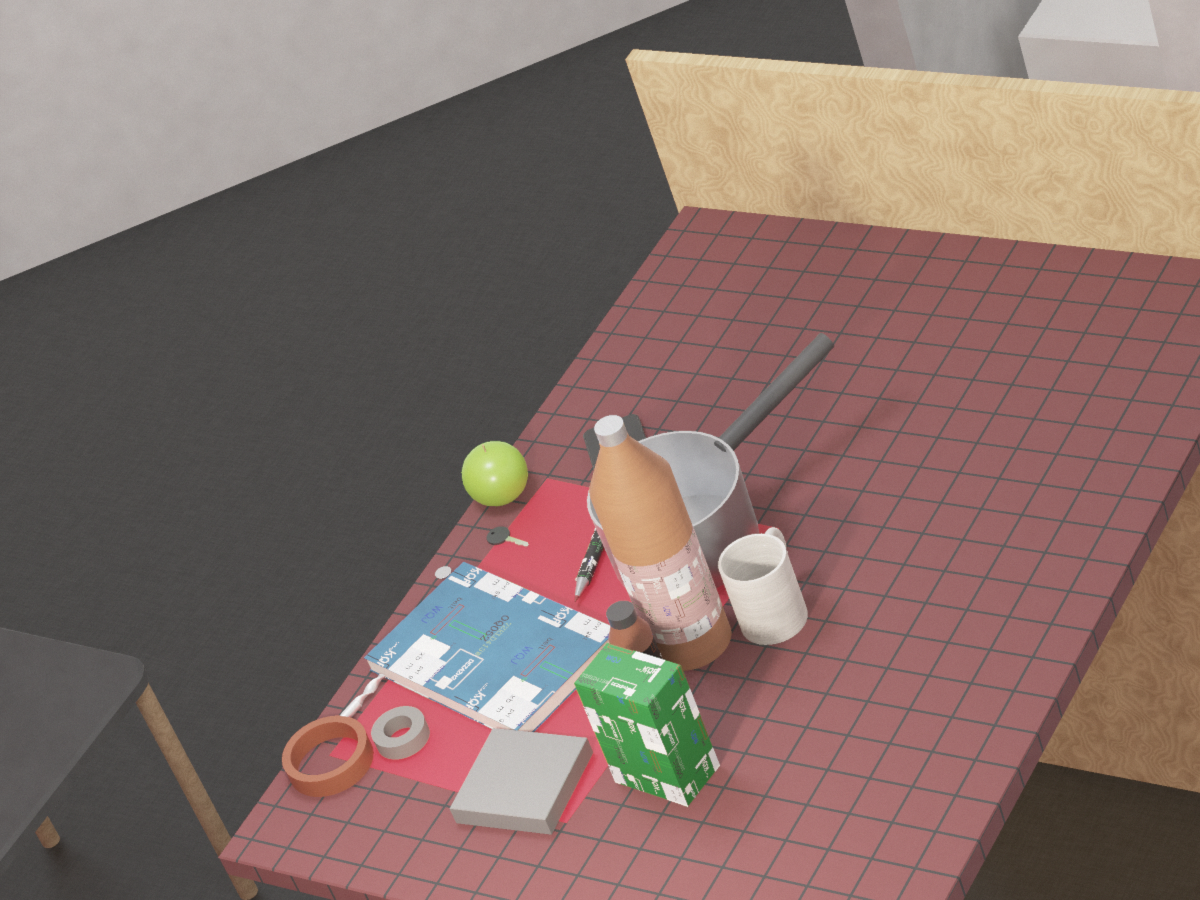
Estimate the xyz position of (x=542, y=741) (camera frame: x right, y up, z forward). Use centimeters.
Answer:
(-6.0, -30.2, 355.6)

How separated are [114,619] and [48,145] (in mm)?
1098

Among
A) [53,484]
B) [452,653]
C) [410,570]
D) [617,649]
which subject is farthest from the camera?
[53,484]

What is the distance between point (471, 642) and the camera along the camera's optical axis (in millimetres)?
3709

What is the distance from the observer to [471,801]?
11.550 ft

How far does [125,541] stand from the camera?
18.460 feet

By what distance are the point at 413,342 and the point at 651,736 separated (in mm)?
2473

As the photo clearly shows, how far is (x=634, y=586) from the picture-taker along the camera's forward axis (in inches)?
139.50

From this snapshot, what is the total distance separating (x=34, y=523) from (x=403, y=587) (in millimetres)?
759

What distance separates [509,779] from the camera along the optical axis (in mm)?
3528

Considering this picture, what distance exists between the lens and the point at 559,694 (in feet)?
11.88

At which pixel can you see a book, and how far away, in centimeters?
(490, 650), 369.0 centimeters

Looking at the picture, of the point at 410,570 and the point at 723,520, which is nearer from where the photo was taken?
the point at 723,520

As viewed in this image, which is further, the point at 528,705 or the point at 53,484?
the point at 53,484

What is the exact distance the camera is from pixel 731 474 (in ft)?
12.29

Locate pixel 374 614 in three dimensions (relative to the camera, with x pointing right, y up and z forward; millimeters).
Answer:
(-349, -254, 5308)

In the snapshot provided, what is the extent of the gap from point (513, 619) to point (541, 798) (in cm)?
28.3

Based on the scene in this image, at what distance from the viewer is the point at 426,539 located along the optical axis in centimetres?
540.7
